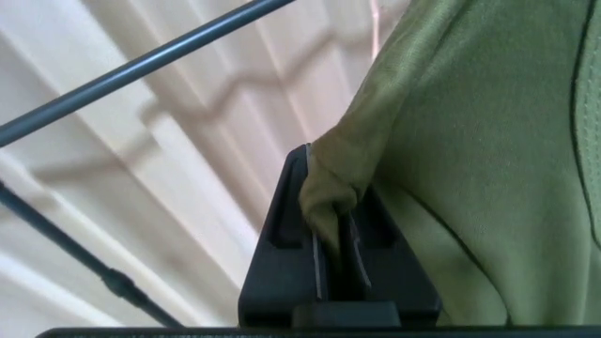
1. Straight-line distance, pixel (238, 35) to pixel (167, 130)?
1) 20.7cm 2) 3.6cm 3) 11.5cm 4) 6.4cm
1
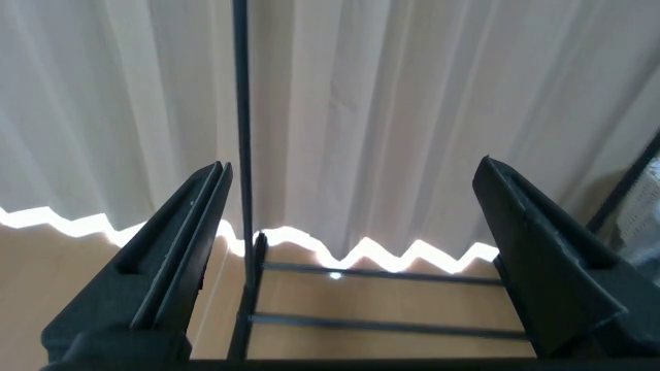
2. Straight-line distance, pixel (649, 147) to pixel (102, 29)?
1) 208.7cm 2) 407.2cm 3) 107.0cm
3
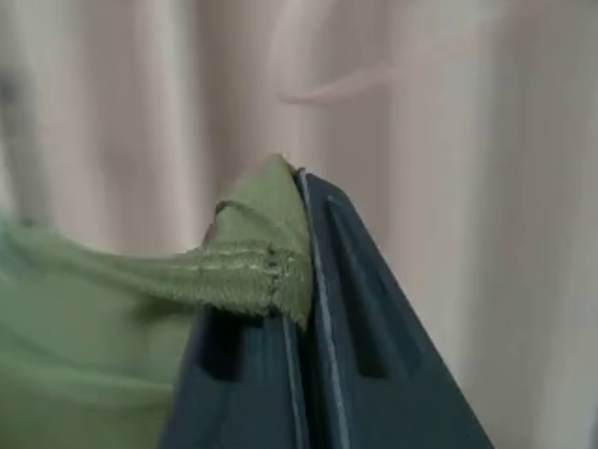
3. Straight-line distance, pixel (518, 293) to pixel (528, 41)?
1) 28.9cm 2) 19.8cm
1
